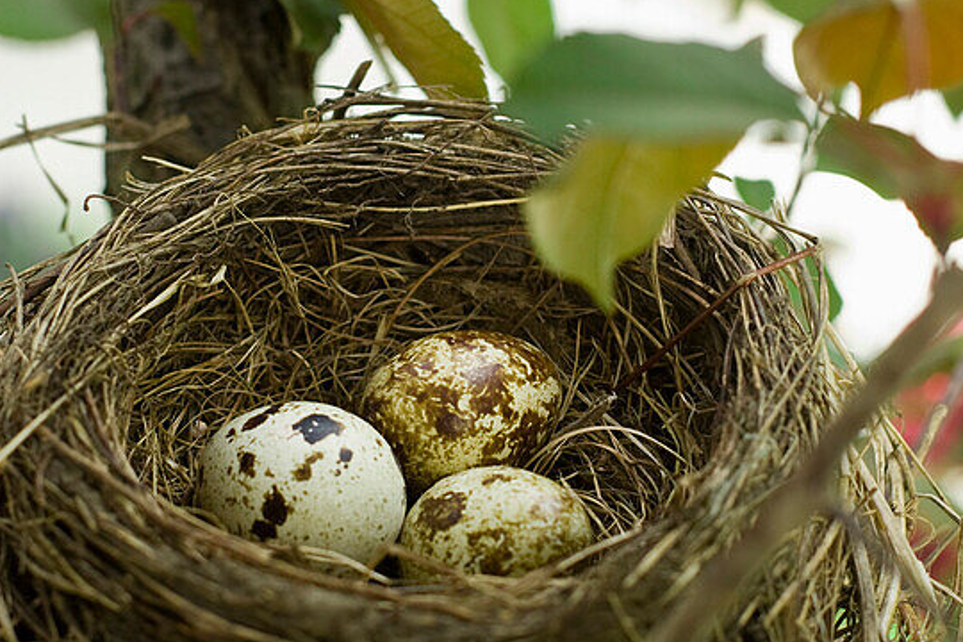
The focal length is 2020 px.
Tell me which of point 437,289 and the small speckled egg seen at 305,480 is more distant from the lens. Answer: point 437,289
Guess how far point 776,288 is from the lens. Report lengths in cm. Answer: around 29.8cm
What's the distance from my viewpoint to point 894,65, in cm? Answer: around 30.0cm
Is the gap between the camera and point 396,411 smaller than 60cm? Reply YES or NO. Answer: YES
